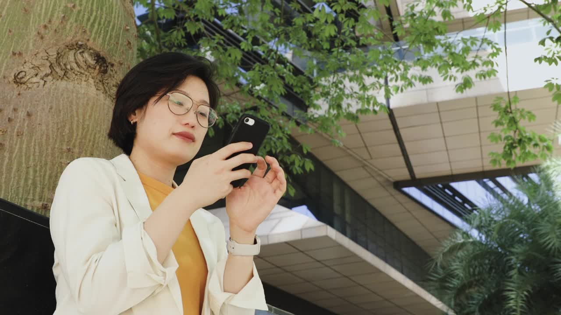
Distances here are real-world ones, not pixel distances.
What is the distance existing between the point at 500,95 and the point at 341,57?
6014mm

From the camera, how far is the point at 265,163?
145 cm

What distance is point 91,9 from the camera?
245 centimetres

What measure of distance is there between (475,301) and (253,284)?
10.9m

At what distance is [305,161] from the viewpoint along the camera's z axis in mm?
6914

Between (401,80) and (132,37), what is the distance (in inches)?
221

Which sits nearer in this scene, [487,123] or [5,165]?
[5,165]

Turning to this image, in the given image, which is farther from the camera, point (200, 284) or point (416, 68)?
point (416, 68)

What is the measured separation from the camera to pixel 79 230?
3.76 feet

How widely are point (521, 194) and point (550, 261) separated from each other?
1.85m

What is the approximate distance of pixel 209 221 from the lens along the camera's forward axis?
1.63m

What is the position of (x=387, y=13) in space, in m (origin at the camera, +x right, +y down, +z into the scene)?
(2.67, -3.62, 13.98)

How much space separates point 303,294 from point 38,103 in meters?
15.4

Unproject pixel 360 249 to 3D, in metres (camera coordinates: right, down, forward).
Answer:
(2.10, 2.40, 14.54)

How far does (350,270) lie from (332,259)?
3.60 feet

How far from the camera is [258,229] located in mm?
13883

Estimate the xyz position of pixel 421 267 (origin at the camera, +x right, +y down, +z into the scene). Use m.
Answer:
(5.31, 4.14, 20.98)

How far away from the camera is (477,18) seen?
19.5 feet

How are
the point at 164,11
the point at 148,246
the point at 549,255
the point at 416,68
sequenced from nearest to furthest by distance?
1. the point at 148,246
2. the point at 164,11
3. the point at 549,255
4. the point at 416,68

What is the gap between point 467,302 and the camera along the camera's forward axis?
37.7 ft

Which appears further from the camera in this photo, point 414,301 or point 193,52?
point 414,301

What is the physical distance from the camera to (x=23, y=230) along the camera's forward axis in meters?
1.45

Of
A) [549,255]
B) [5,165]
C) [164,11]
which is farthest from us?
[549,255]
